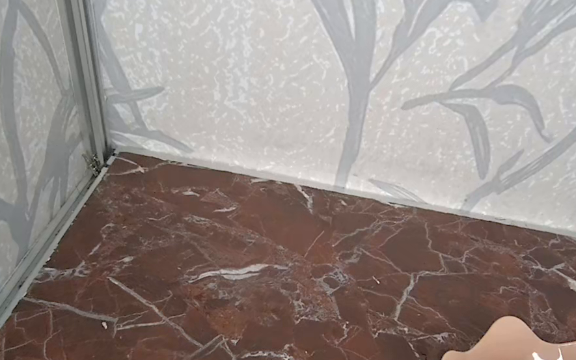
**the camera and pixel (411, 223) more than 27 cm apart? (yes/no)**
yes

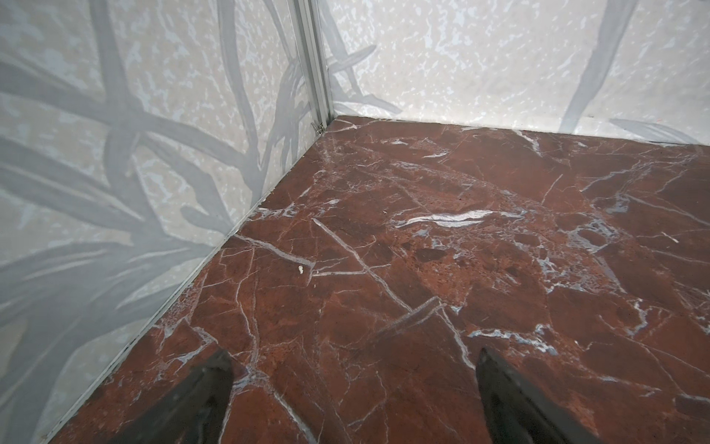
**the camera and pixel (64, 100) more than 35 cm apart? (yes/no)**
no

